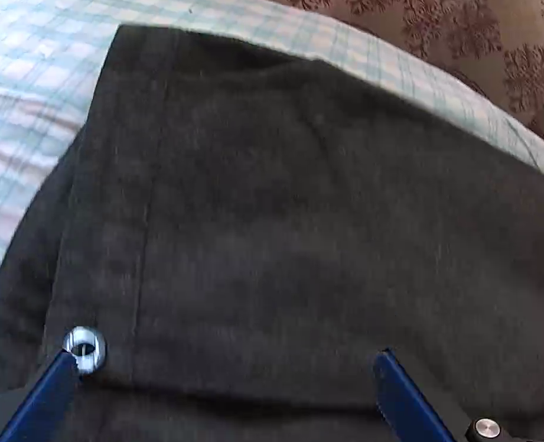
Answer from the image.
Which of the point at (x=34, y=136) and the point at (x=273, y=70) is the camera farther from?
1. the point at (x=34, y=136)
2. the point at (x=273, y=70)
2

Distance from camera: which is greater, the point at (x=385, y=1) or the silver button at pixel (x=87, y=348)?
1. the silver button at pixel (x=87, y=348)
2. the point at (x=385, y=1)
2

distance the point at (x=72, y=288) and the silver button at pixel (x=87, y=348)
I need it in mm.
24 millimetres

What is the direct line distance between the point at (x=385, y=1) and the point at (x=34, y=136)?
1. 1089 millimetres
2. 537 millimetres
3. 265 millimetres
2

